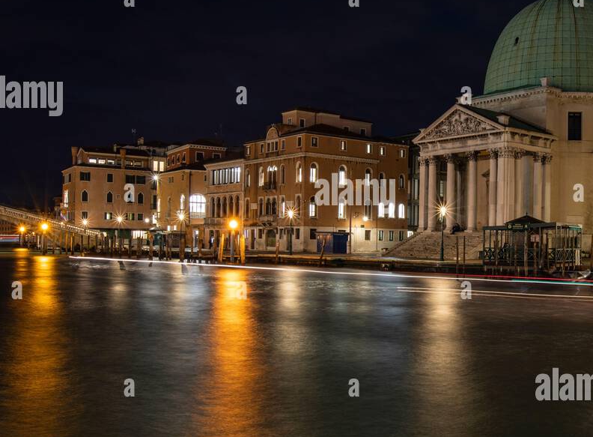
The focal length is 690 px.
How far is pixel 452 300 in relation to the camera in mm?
26876

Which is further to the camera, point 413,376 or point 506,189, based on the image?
point 506,189

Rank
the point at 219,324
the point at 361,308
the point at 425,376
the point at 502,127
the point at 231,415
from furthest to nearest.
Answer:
the point at 502,127, the point at 361,308, the point at 219,324, the point at 425,376, the point at 231,415

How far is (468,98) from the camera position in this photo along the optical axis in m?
77.7

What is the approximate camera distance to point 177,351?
1451 cm

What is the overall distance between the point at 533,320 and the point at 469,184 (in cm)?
5642

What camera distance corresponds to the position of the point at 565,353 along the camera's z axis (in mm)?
13839

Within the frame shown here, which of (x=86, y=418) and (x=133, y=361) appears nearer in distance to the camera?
(x=86, y=418)

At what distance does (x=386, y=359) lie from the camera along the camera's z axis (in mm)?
13283

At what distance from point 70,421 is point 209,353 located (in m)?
5.29

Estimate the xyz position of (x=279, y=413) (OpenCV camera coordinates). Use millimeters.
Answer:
(-216, 2569, 9163)

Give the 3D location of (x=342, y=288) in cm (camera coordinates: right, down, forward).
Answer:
(218, 331, 3248)

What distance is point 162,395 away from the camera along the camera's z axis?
10.4 m

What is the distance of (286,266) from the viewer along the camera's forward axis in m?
55.9

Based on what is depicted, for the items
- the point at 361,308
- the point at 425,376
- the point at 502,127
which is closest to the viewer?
the point at 425,376

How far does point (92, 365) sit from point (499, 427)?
303 inches

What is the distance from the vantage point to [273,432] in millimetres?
8211

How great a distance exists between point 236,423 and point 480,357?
638 cm

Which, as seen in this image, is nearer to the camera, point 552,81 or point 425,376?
point 425,376

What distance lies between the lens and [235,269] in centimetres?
5249

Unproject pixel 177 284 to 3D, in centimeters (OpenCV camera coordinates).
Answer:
(-598, 333, 3556)

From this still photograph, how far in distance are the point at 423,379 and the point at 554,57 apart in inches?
2860

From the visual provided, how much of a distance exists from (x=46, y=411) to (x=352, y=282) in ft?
95.4
